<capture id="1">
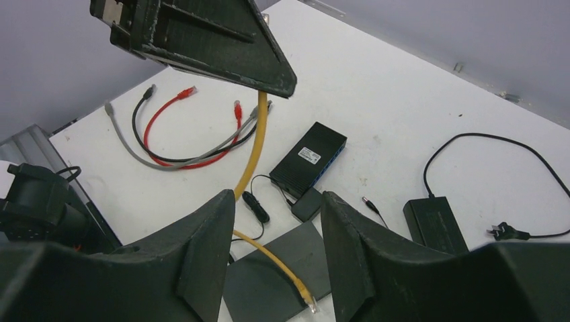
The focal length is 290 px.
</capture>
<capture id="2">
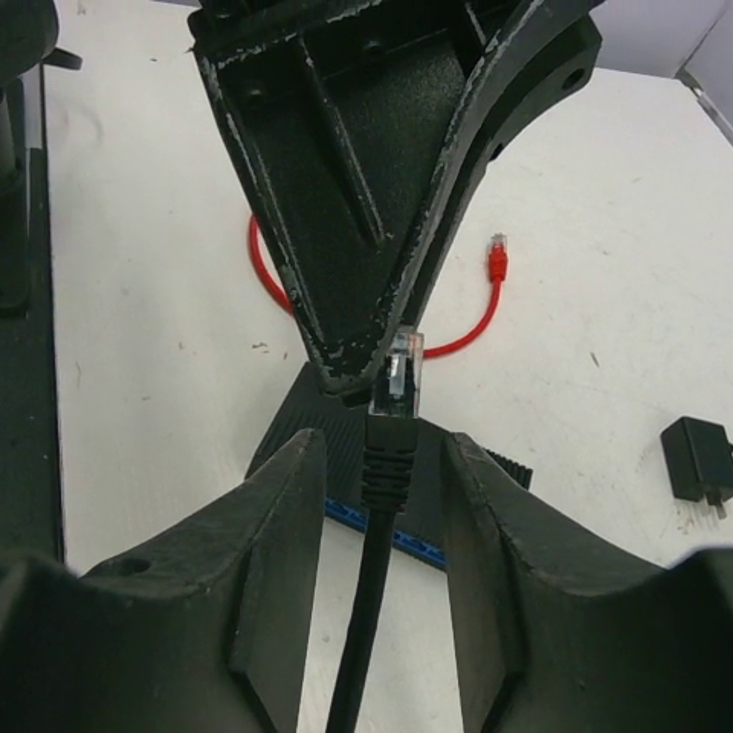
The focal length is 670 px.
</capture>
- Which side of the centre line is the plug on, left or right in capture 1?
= right
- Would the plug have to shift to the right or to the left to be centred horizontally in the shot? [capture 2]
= left
